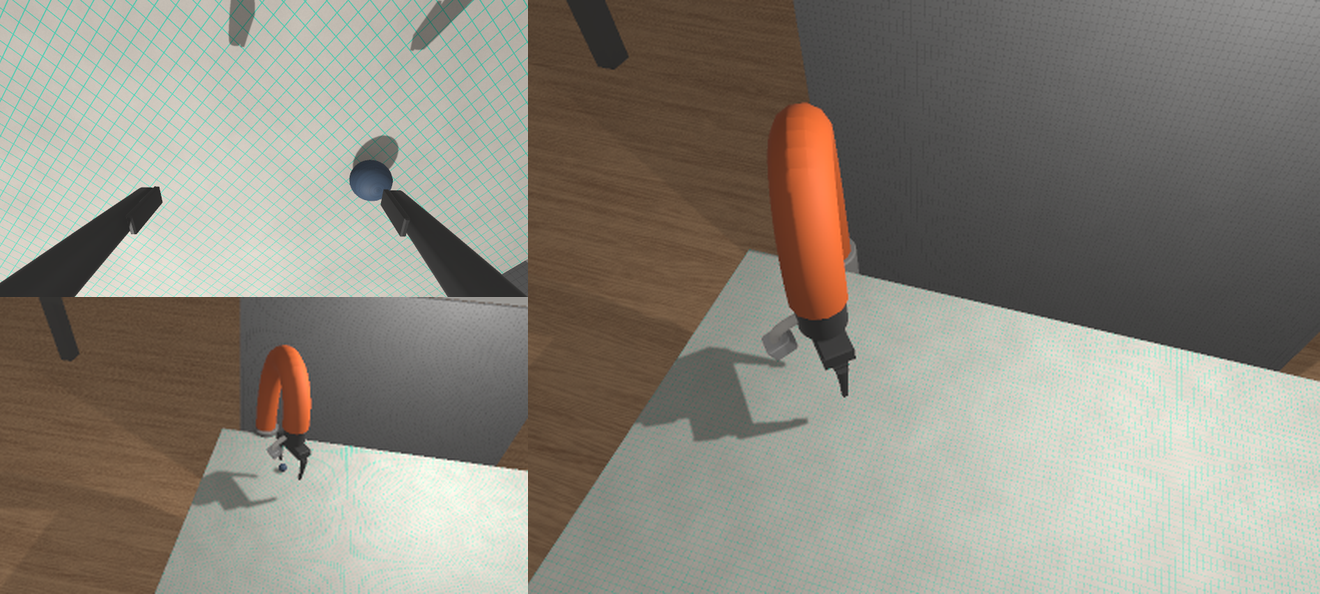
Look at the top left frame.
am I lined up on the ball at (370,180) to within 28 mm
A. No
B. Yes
A.
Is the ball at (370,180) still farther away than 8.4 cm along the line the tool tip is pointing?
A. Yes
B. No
B.
